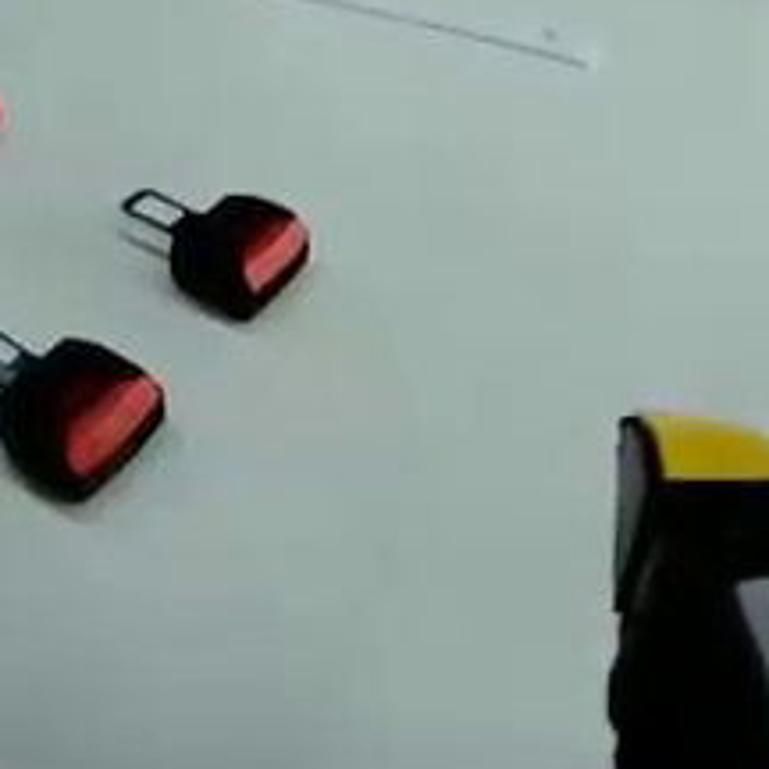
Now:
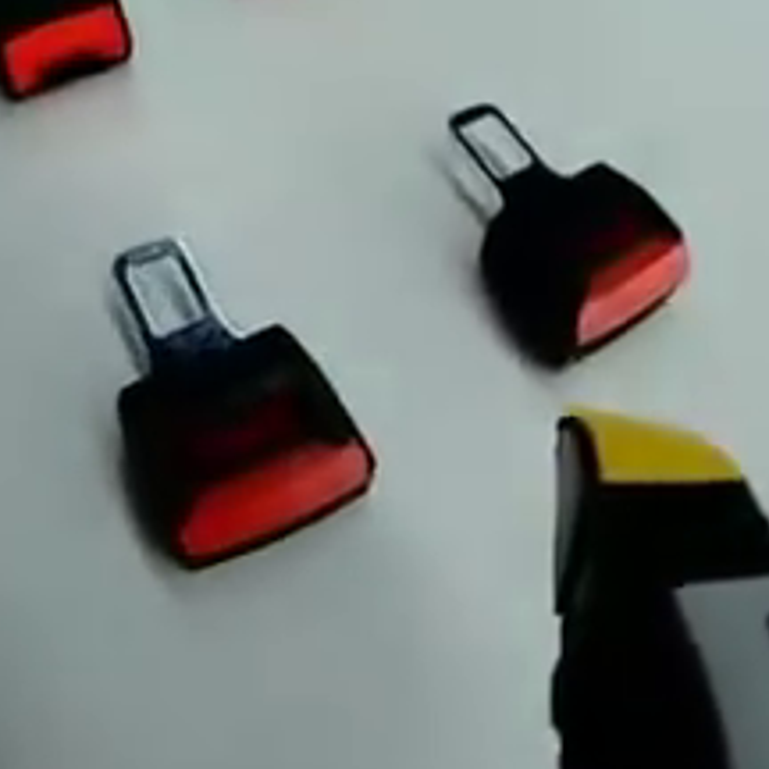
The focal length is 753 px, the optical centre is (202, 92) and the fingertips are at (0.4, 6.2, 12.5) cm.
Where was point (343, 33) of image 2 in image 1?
[32, 179]
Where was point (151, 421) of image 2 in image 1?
[15, 410]
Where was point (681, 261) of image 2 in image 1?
[303, 231]
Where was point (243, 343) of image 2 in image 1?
[51, 352]
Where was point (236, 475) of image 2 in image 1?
[84, 411]
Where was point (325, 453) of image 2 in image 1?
[133, 386]
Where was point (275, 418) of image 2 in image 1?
[93, 378]
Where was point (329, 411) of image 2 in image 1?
[122, 366]
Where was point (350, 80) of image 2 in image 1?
[47, 204]
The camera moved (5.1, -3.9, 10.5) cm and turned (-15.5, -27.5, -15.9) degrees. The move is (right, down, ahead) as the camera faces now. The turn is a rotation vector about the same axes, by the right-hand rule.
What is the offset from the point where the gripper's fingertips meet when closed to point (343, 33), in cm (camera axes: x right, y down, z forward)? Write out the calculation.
In image 1: (32, 179)
Lens distortion: too large to triangulate
Depth ≈ 28.1 cm
Right of the camera = (x - centre x) · depth / focal length = (343 - 202) · 28.1 / 753 = 5.3 cm
Down from the camera = (y - centre y) · depth / focal length = (33 - 92) · 28.1 / 753 = -2.2 cm
From the fingertips = (right, down, depth) - fingertips = (5.3, -2.2, 28.1) - (0.4, 6.2, 12.5) = (4.9, -8.4, 15.6) cm
If I closed now, would that point be between the fingertips? no
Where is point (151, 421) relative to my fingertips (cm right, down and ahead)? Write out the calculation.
In image 1: (15, 410)
Lens distortion: significant, but it mostly cancels in the depth
Corrected for the turn = (15, 410) rotated by (15.5, 27.5, 15.9) degrees = (334, 176)
Shift in y = 176 - 421 = -245 px
Pixels from centre = 176 - 92 = 84 px
Depth = (focal length · move down - pixels from centre · move ahead) / shift = (753 · (-3.9) - 84 · 10.5) / (-245) = (-2936.7 - 882) / (-245) = -3818.7 / (-245) = 15.6 cm
Right of the camera ≈ -1.1 cm
Down from the camera ≈ 7.3 cm
From the fingertips = (right, down, depth) - fingertips = (-1.1, 7.3, 15.6) - (0.4, 6.2, 12.5) = (-1.5, 1.1, 3.1) cm
If I closed now, would that point be between the fingertips? no
